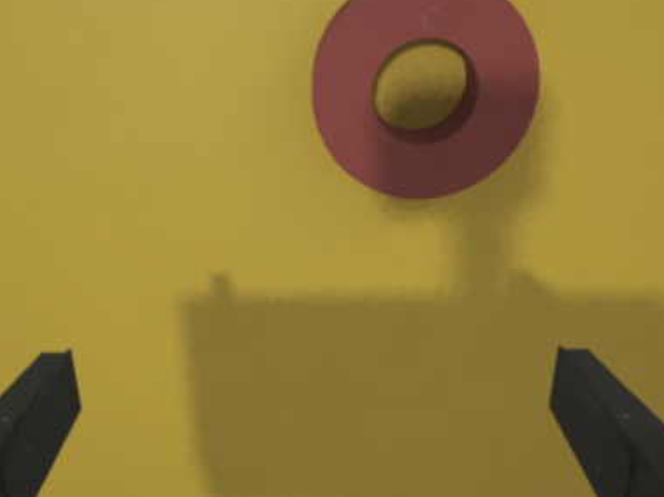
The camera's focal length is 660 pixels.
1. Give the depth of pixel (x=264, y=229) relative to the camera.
9.3 inches
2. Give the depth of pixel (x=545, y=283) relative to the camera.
9.7 inches
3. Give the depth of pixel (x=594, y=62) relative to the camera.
8.4 inches
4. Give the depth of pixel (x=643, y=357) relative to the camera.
10.3 inches
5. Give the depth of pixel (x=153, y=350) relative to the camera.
10.1 inches
